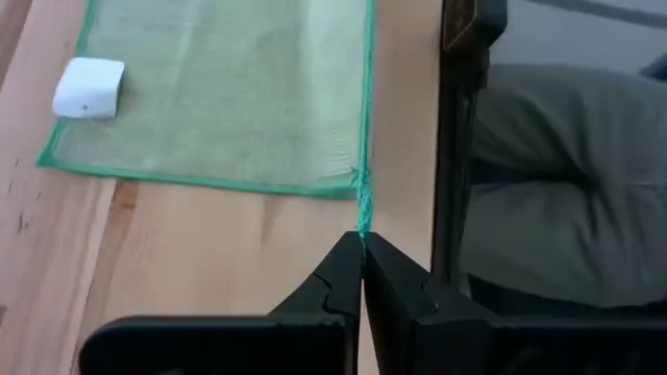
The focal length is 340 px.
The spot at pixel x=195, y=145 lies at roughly 25.6 cm from the camera.
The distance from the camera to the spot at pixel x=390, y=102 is 28.5 cm.
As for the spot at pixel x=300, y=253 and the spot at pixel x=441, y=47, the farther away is the spot at pixel x=441, y=47.
